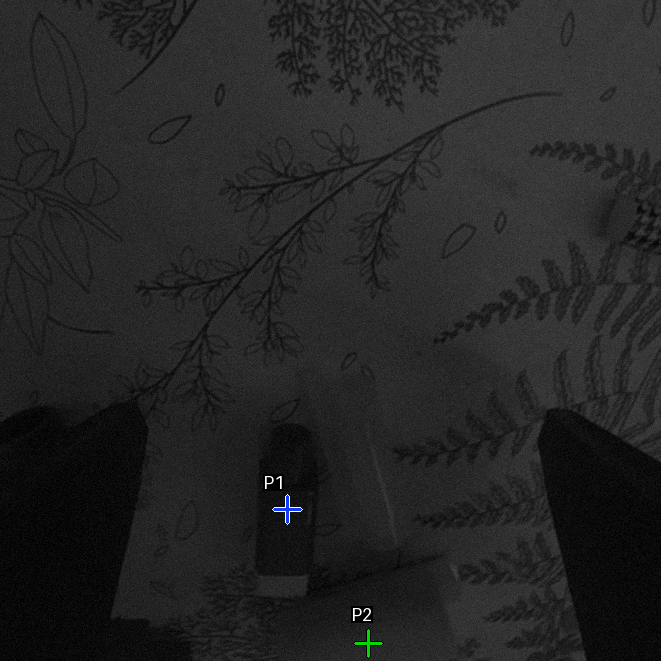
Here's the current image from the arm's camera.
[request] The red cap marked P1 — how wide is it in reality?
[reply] around 0.5 inches
